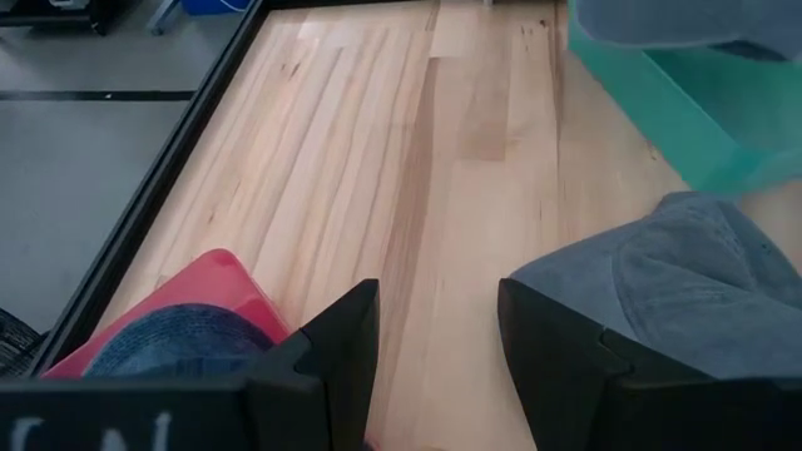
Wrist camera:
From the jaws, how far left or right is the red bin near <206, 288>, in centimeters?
left: 15.2

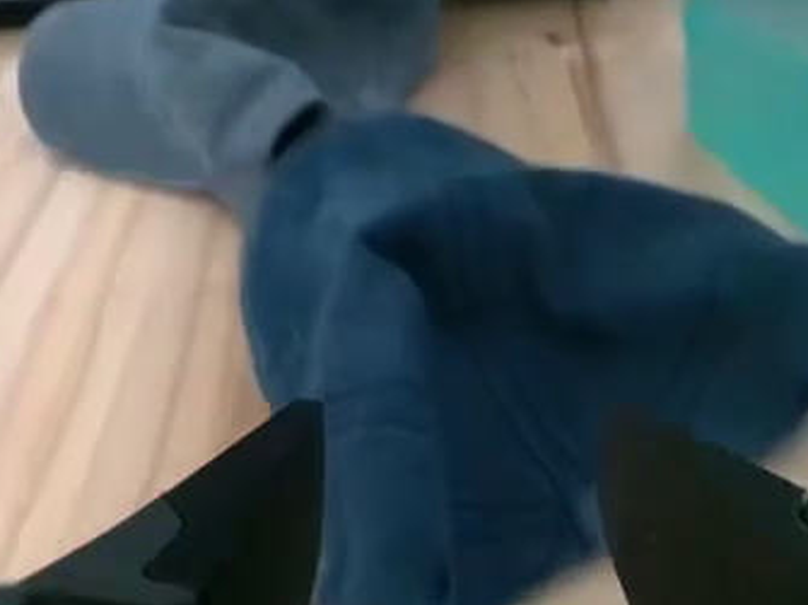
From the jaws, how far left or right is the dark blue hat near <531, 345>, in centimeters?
right: 3.4

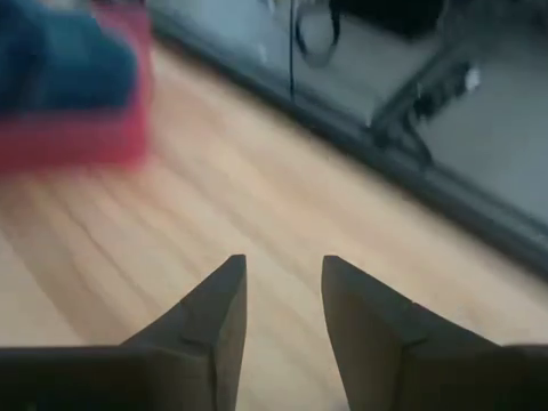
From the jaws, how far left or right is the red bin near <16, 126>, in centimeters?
left: 19.9

